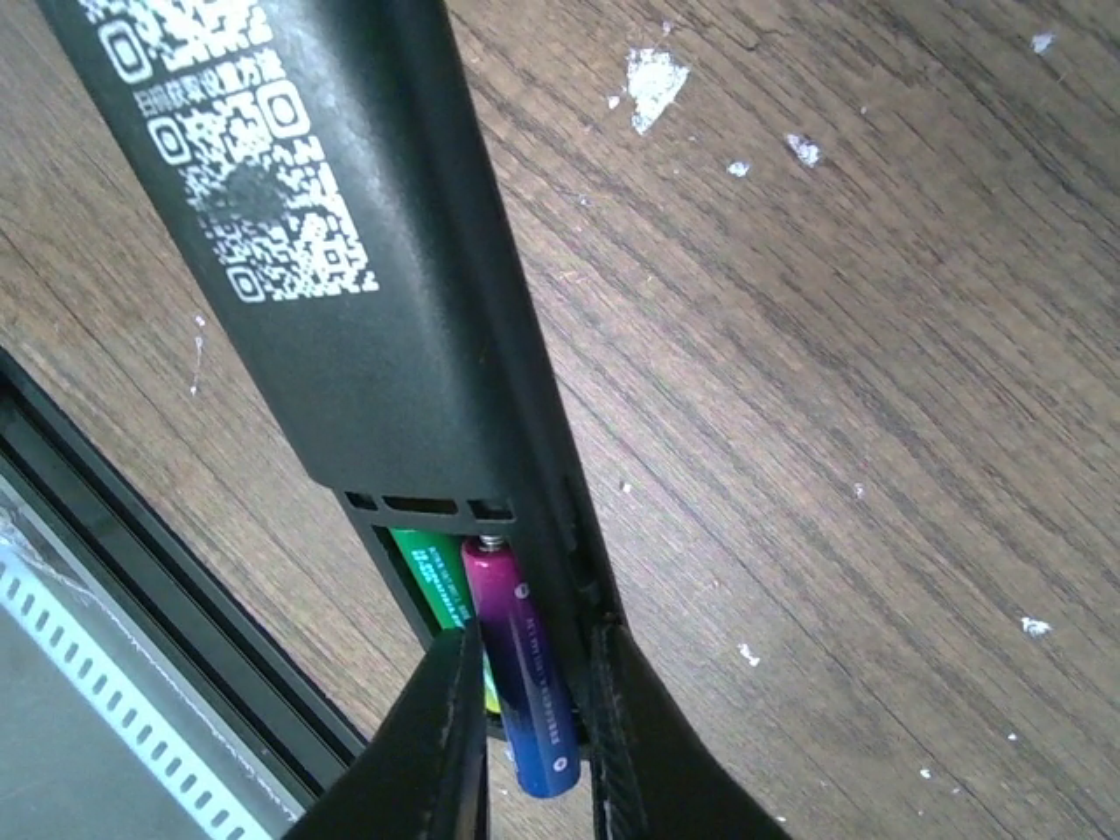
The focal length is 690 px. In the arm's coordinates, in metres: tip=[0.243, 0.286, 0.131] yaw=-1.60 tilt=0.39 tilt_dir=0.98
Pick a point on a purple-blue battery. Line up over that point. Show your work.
Purple-blue battery: pixel (534, 700)
Where the gripper would land: (567, 666)
Offset right in the image: about -0.003 m
Offset up in the image: about -0.003 m
Image right, in the arm's axes = (cos(yaw), sin(yaw)) = (cos(-1.60), sin(-1.60)) = (-0.029, -1.000)
Image up, in the arm's axes = (-sin(yaw), cos(yaw)) = (1.000, -0.029)
Move = offset right * image right + offset up * image up = -0.003 * (-0.029, -1.000) + (-0.003) * (1.000, -0.029) = (-0.003, 0.003) m
New position = tip + move = (0.243, 0.286) + (-0.003, 0.003) = (0.240, 0.289) m
Length of the move = sqrt((-0.003)^2 + 0.003^2) = 0.004 m
Lined up before the move (within 0.02 m)? 0.004 < 0.02, so yes
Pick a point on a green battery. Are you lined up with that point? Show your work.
Green battery: pixel (433, 559)
Where the gripper would land: (567, 666)
Offset right in the image: about -0.016 m
Offset up in the image: about 0.017 m
Image right, in the arm's axes = (cos(yaw), sin(yaw)) = (cos(-1.60), sin(-1.60)) = (-0.029, -1.000)
Image up, in the arm's axes = (-sin(yaw), cos(yaw)) = (1.000, -0.029)
Move = offset right * image right + offset up * image up = -0.016 * (-0.029, -1.000) + 0.017 * (1.000, -0.029) = (0.017, 0.016) m
New position = tip + move = (0.243, 0.286) + (0.017, 0.016) = (0.260, 0.302) m
Length of the move = sqrt(0.017^2 + 0.016^2) = 0.023 m
Lined up (within 0.02 m)? 0.023 >= 0.02, so no
